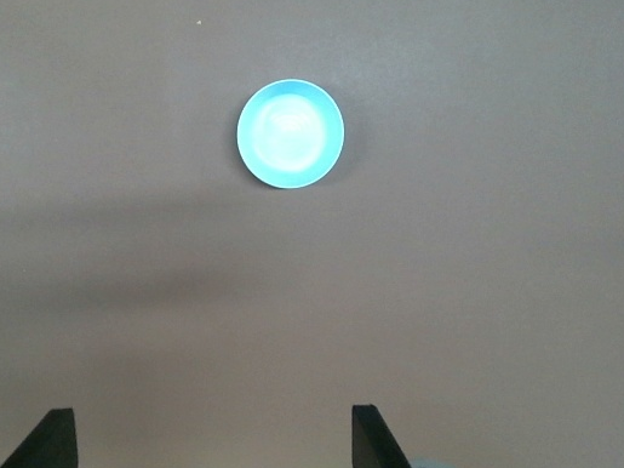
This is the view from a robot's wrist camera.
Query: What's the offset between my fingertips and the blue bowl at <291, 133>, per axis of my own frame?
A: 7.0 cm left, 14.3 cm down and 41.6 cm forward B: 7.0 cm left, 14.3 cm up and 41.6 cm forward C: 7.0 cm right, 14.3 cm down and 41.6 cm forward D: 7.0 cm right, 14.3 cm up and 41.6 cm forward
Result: D: 7.0 cm right, 14.3 cm up and 41.6 cm forward
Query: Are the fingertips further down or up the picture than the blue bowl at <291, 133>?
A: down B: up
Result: A: down
